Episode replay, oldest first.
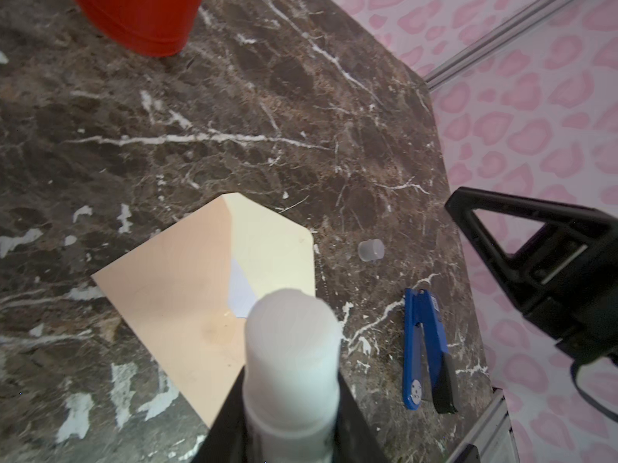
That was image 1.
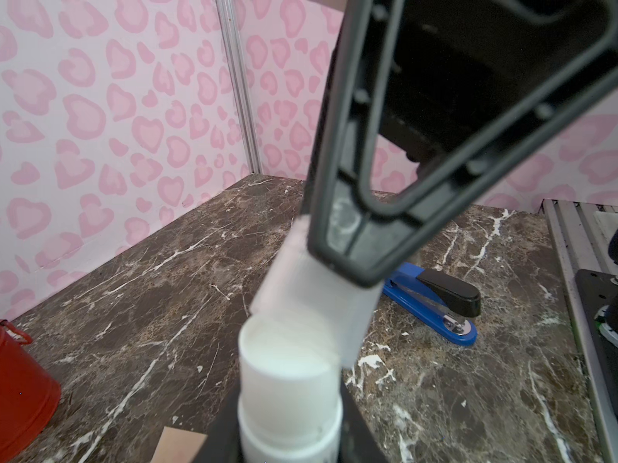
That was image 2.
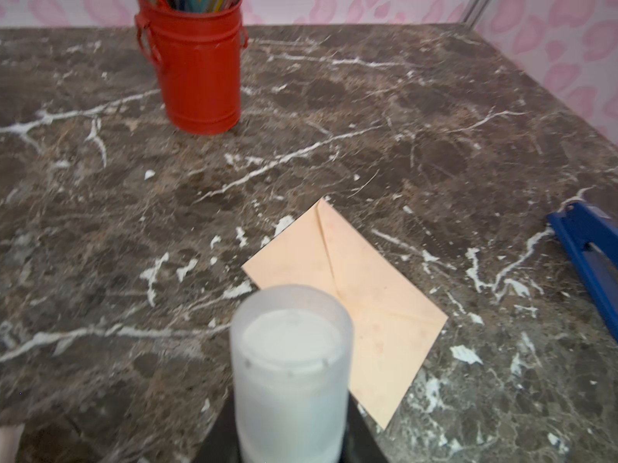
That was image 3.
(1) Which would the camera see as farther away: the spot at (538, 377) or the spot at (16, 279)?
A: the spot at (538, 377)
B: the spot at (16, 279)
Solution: A
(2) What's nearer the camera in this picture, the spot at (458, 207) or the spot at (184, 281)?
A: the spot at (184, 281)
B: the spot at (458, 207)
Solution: A
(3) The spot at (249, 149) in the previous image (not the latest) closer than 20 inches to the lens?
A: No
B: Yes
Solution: A
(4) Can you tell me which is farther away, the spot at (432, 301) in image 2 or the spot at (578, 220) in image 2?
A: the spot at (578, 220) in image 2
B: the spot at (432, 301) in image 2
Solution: A
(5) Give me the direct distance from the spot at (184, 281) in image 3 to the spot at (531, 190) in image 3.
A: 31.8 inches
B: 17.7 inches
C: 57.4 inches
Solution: B
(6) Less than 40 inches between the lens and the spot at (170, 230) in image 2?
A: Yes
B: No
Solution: A
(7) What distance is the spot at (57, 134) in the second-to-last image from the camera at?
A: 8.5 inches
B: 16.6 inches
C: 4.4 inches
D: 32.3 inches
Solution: B
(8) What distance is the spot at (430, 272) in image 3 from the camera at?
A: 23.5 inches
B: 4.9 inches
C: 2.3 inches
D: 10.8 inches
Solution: D
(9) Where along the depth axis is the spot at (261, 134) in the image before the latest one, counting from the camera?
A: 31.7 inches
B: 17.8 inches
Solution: A
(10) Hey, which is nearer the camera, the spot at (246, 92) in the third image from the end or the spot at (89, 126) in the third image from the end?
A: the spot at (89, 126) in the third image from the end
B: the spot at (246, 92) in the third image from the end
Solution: A
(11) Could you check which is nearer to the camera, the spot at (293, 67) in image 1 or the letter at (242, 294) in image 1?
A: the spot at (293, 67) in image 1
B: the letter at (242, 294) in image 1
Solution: B
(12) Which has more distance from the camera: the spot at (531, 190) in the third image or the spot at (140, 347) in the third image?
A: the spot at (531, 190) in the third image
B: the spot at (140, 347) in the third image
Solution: A
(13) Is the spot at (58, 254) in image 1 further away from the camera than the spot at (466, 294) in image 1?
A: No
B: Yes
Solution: A
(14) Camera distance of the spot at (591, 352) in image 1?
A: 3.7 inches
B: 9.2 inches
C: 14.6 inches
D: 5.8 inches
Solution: D
